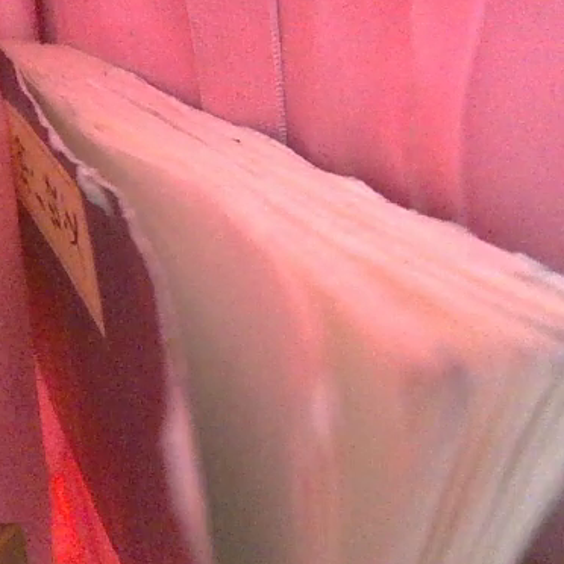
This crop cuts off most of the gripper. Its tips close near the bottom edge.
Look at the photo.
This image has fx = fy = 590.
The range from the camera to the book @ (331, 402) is 5.6 cm.
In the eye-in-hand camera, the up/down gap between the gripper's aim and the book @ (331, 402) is 4.3 cm up.
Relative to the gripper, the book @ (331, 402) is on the right.
